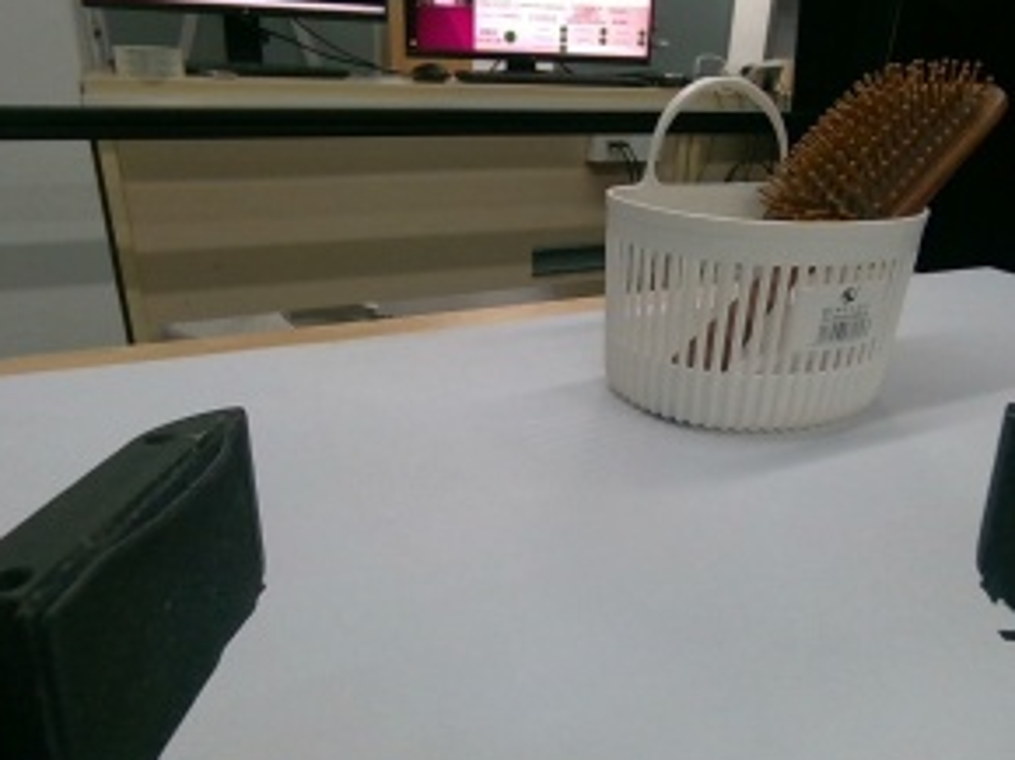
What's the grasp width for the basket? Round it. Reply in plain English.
4 inches, roughly.
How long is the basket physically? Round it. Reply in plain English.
6 inches end to end.
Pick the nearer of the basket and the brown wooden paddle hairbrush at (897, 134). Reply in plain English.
The basket sits closer.
